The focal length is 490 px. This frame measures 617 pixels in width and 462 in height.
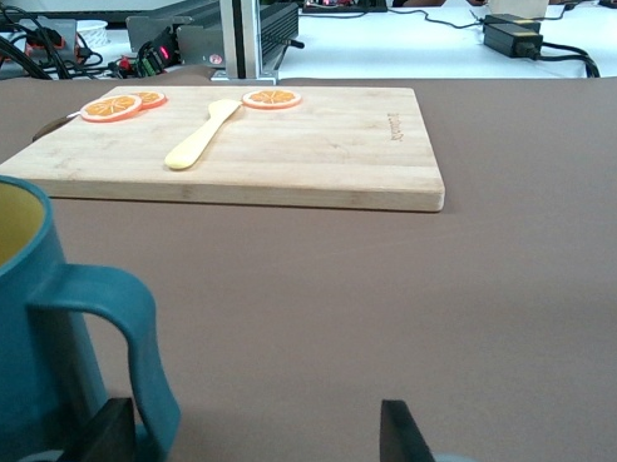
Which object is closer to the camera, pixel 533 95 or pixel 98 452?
pixel 98 452

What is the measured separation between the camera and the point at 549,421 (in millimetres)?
188

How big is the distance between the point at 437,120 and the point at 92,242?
338 mm

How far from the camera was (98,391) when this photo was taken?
15.8 cm

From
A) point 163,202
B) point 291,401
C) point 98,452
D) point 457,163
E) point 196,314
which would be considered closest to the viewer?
point 98,452

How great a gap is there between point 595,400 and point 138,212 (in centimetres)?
28.1

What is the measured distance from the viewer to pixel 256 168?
0.351 m

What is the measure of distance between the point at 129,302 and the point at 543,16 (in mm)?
1127

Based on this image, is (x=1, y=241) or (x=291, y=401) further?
(x=291, y=401)

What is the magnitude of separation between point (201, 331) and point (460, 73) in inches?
22.42

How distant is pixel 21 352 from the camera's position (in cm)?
12.0

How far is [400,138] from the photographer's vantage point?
15.76 inches

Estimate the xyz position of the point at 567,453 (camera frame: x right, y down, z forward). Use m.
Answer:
(0.094, 0.081, 0.177)

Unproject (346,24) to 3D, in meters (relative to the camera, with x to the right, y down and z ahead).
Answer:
(0.078, -0.424, 1.015)

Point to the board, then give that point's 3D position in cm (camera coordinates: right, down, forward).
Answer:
[297, 158], at (-0.8, -5.4, 36.6)

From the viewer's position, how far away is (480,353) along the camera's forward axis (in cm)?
22.0

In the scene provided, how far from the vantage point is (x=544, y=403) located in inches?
7.72

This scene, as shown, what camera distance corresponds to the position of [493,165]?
39.2cm
